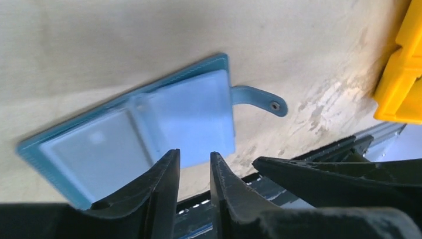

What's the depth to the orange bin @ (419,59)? 0.32 meters.
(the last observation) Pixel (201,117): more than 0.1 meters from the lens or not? Yep.
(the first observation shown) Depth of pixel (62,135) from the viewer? 0.16 meters.
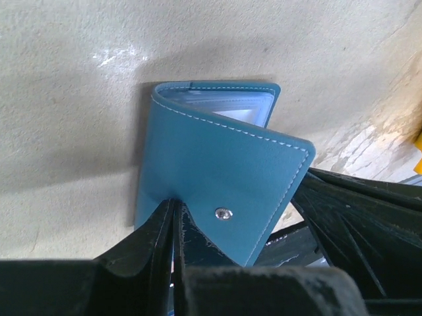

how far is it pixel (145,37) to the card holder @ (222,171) 0.07 meters.
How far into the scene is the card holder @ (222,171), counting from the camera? 0.13 meters.
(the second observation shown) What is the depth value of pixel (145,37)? 0.12 meters.
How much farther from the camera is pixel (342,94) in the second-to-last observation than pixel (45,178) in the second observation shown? 0.24 meters.
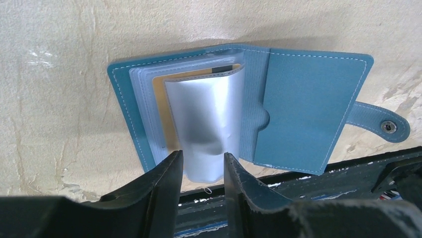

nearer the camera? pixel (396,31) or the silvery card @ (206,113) The silvery card @ (206,113).
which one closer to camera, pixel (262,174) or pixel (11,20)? Pixel (11,20).
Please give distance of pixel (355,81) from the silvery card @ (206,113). 0.09 meters.
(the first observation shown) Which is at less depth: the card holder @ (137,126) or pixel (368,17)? The card holder @ (137,126).
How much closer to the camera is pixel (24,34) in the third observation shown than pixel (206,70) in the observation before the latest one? 0.04 meters.
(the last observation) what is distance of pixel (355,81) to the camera 0.13 meters.
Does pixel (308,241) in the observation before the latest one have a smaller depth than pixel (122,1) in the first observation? Nope.
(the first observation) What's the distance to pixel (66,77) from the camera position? 0.15 meters.
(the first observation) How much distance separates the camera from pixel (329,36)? 0.27 meters.
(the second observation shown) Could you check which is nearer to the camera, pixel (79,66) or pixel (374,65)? Pixel (79,66).
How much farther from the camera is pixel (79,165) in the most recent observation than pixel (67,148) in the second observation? 0.04 meters.
